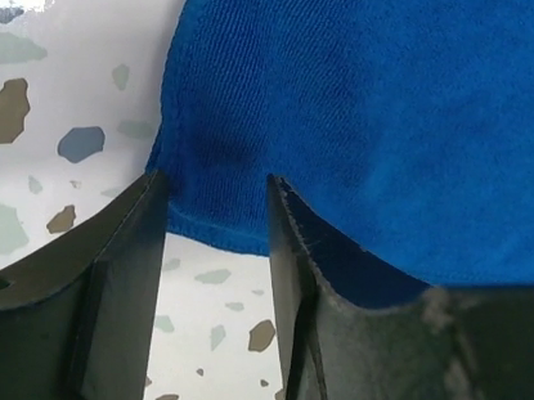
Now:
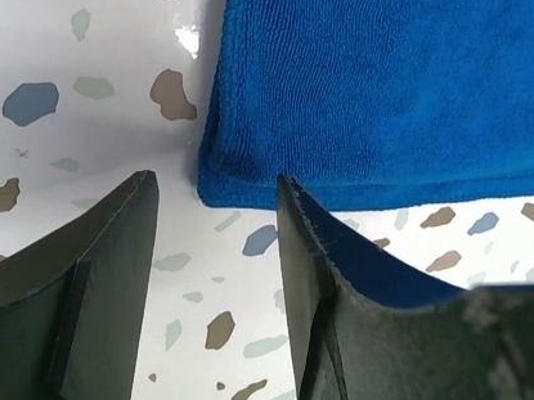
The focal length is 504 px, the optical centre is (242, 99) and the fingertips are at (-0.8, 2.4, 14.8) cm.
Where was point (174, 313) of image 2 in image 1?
[217, 319]
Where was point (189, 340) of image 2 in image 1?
[233, 342]
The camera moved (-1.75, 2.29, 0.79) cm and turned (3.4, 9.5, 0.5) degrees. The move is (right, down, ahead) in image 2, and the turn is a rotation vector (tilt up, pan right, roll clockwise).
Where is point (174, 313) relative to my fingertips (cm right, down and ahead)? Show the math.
In image 1: (217, 319)
Lens distortion: small
Without the rotation = (217, 319) rotated by (-3.4, -9.5, -0.5) degrees = (132, 362)
Shift in y = 362 - 313 = 49 px
Pixels from centre = 362 - 99 = 263 px
Depth = (focal length * move down - pixels from centre * move ahead) / shift = (504 * 2.29 - 263 * 0.79) / 49 = (1154.16 - 207.77) / 49 = 946.39 / 49 = 19.3 cm
Right of the camera = (x - centre x) * depth / focal length = (174 - 242) * 19.3 / 504 = -2.6 cm
Down from the camera = (y - centre y) * depth / focal length = (313 - 99) * 19.3 / 504 = 8.2 cm
From the fingertips = (right, down, depth) - fingertips = (-2.6, 8.2, 19.3) - (-0.8, 2.4, 14.8) = (-1.8, 5.8, 4.5) cm
Between the fingers? no
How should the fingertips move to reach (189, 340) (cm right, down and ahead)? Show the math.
In image 1: (233, 342)
Lens distortion: small
Without the rotation = (233, 342) rotated by (-3.4, -9.5, -0.5) degrees = (149, 385)
Shift in y = 385 - 340 = 45 px
Pixels from centre = 385 - 99 = 286 px
Depth = (focal length * move down - pixels from centre * move ahead) / shift = (504 * 2.29 - 286 * 0.79) / 45 = (1154.16 - 225.94) / 45 = 928.22 / 45 = 20.6 cm
Right of the camera = (x - centre x) * depth / focal length = (189 - 242) * 20.6 / 504 = -2.2 cm
Down from the camera = (y - centre y) * depth / focal length = (340 - 99) * 20.6 / 504 = 9.9 cm
From the fingertips = (right, down, depth) - fingertips = (-2.2, 9.9, 20.6) - (-0.8, 2.4, 14.8) = (-1.4, 7.5, 5.8) cm
Between the fingers? no
